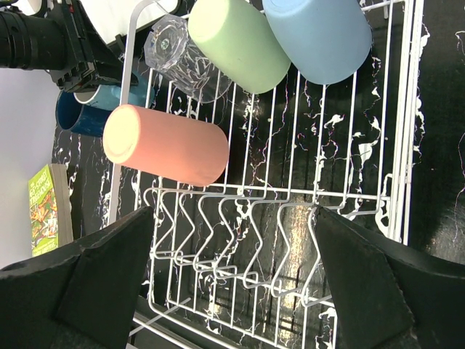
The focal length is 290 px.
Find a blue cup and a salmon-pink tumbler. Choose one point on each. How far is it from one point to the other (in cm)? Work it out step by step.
Blue cup: pixel (81, 119), depth ≈ 45.4 cm
Salmon-pink tumbler: pixel (183, 149), depth ≈ 30.5 cm
Gap across the image ≈ 20.1 cm
Depth gap = 45.4 - 30.5 = 14.9 cm
Straight-line distance = √(gap across the image² + depth gap²) = √(20.1² + 14.9²) = 25.0 cm
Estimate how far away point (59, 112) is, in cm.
49.4
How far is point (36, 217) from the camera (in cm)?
62.9
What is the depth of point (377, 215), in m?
0.29
